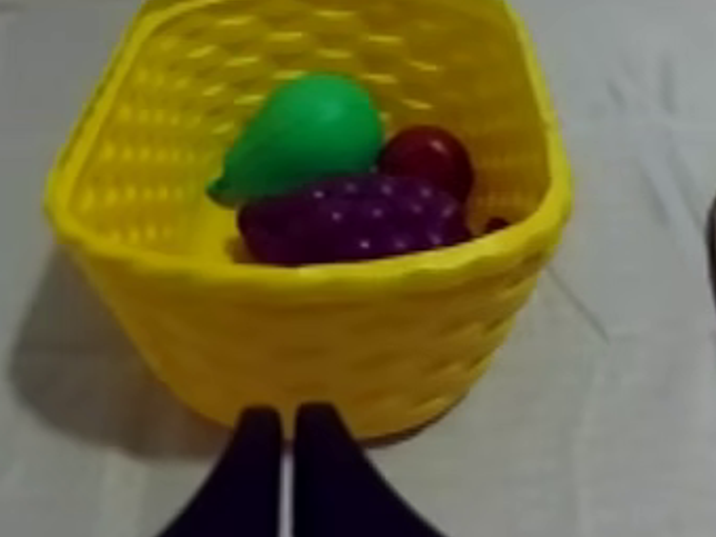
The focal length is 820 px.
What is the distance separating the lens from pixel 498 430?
32.7cm

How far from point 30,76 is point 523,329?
39.2 centimetres

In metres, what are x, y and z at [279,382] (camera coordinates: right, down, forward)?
(-0.026, 0.038, 0.274)

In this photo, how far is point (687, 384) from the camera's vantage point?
334 millimetres

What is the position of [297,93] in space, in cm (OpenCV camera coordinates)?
(-2.9, -8.5, 39.2)

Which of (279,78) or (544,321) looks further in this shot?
(279,78)

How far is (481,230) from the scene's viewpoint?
36.5 centimetres

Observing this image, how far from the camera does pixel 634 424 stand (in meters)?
0.322

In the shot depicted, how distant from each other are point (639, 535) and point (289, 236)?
0.620 ft

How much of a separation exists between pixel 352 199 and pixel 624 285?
142 mm

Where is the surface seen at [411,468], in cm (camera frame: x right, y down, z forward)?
(2.2, 7.9, 31.6)

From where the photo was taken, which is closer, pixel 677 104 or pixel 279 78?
pixel 279 78

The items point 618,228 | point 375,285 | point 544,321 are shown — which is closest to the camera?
point 375,285

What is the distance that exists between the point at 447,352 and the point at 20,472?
0.585 ft

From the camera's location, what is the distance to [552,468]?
31.2 cm

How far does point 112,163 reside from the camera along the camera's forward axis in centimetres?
32.5

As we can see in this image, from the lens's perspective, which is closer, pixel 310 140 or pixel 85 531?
pixel 85 531

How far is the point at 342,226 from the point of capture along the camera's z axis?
0.336 meters

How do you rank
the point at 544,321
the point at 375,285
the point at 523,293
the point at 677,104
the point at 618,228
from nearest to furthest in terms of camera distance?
1. the point at 375,285
2. the point at 523,293
3. the point at 544,321
4. the point at 618,228
5. the point at 677,104

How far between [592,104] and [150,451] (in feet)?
1.130

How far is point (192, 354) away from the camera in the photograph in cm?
27.2

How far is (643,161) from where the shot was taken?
1.475 ft

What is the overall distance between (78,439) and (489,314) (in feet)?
0.573
